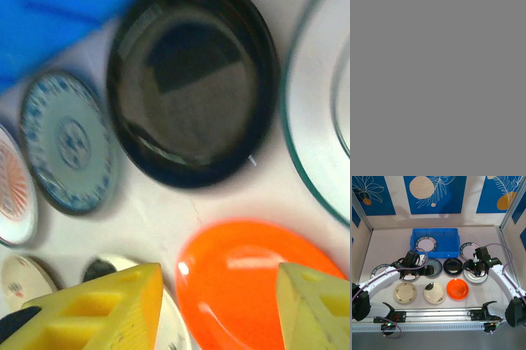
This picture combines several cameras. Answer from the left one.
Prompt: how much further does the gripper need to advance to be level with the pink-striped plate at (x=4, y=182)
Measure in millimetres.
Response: 271 mm

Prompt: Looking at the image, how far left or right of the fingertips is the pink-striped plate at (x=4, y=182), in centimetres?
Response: 29.2 cm to the left

